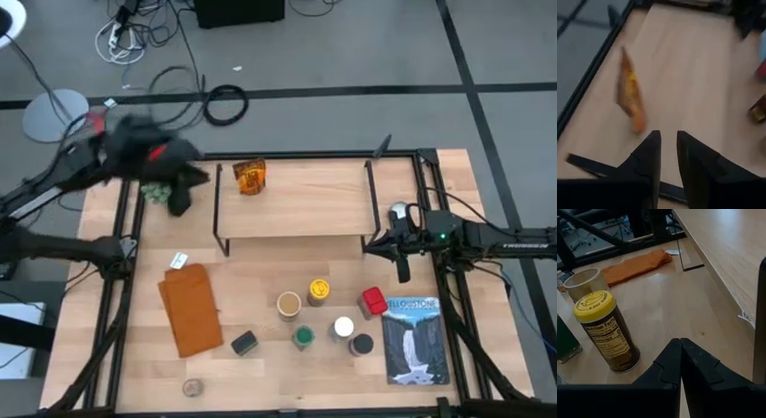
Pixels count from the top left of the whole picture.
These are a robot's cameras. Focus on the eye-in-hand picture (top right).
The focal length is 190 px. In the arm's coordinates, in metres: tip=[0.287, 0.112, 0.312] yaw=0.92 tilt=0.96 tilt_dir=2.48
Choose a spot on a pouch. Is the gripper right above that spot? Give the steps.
Pouch: pixel (629, 93)
Where the gripper would land: (656, 207)
Gap right in the picture ≈ -0.040 m
Gap up in the picture ≈ 0.105 m
Picture right, in the arm's axes = (cos(yaw), sin(yaw)) = (cos(0.92), sin(0.92)) = (0.606, 0.796)
Picture up, in the arm's axes = (-sin(yaw), cos(yaw)) = (-0.796, 0.606)
Move = gap right · picture right + gap up · picture up = -0.040 · (0.606, 0.796) + 0.105 · (-0.796, 0.606) = (-0.108, 0.032) m
New position = tip + move = (0.287, 0.112) + (-0.108, 0.032) = (0.179, 0.144) m
Length of the move = √((-0.108)² + 0.032²) = 0.113 m
Lined up (within 0.02 m)? 0.113 ≥ 0.02, so no
